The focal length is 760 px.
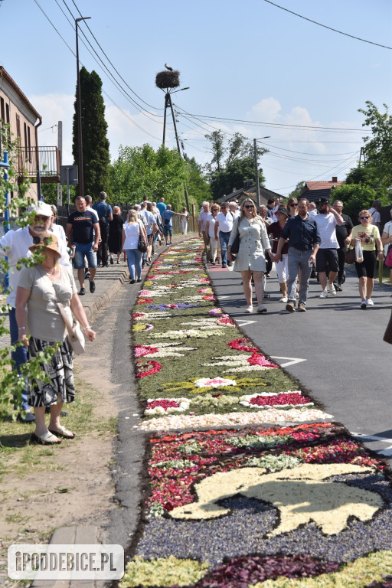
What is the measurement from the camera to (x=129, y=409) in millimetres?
7312

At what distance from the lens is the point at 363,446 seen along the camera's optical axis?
5.63 m

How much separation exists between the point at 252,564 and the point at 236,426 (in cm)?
266

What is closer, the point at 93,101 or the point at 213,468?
the point at 213,468

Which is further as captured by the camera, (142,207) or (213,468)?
(142,207)

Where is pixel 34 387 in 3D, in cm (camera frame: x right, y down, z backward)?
(-130, 75, -608)

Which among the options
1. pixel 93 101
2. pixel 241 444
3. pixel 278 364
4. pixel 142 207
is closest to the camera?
pixel 241 444

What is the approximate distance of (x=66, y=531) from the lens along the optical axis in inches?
169

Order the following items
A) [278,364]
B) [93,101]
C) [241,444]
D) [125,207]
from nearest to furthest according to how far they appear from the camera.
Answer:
[241,444], [278,364], [125,207], [93,101]

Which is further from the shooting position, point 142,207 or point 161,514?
point 142,207

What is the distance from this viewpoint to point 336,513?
173 inches

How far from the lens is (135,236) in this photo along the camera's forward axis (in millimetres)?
18859

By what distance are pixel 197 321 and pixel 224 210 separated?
9.89 metres

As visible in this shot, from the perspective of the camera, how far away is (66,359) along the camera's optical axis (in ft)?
20.5

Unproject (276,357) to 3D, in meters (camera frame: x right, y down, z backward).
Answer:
(1.01, 0.81, -9.57)

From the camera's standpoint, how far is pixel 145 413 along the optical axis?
6.98 m

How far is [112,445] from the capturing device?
6.13 metres

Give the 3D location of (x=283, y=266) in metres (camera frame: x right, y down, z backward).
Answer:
(1.85, -0.57, -16.03)

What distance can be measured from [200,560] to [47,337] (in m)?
2.71

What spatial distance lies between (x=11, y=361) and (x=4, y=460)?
1.66 meters

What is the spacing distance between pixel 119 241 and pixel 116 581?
844 inches

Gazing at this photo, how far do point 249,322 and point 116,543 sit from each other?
894 cm

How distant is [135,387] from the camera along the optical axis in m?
8.27
